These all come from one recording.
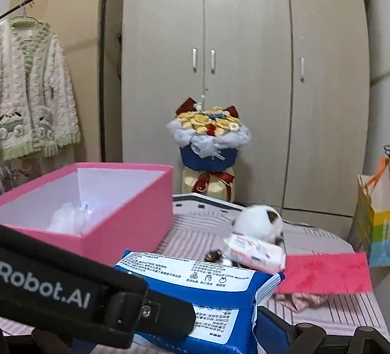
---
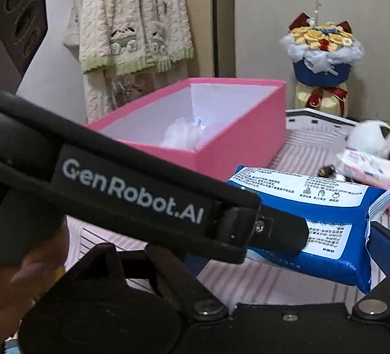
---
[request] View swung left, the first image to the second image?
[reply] yes
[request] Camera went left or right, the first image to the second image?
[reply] left
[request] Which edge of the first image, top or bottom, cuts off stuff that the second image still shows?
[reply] bottom
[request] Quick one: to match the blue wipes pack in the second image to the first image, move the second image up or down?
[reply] down
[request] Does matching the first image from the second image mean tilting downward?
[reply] no
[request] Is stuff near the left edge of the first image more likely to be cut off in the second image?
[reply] no
